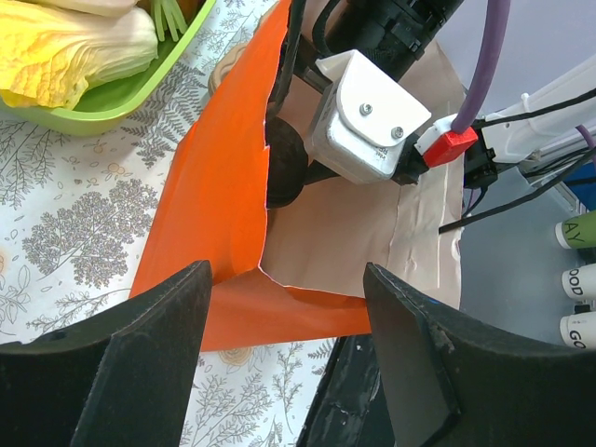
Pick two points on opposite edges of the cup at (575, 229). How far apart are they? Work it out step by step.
Real span: about 6.7 cm
Edges: (575, 217), (577, 248)
Span in the image = sqrt((577 - 575)^2 + (248 - 217)^2) = 31 px
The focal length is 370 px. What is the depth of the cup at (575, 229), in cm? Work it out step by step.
Distance = focal length * real span / span in the image = 370 * 6.7 / 31 = 80.0 cm
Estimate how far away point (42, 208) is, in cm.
34.0
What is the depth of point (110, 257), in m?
0.357
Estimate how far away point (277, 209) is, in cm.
41.6
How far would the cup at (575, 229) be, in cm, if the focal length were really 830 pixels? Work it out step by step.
Distance = focal length * real span / span in the image = 830 * 6.7 / 31 = 179.4 cm
